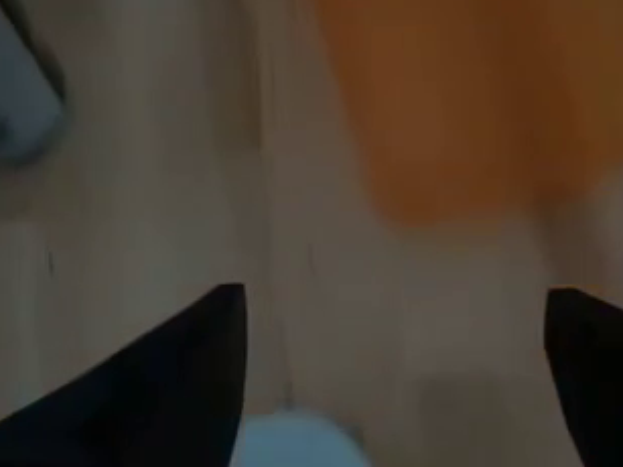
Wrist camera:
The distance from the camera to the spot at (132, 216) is 10.6 inches.
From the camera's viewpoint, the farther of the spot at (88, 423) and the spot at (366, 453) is the spot at (366, 453).
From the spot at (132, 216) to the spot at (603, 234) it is 7.8 inches.
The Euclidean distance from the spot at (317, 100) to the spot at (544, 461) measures 6.8 inches.
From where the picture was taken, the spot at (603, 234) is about 10.9 inches away.
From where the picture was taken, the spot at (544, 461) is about 9.9 inches away.
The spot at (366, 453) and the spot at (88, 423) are 7.9 inches apart.
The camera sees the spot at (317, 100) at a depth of 11.3 inches.
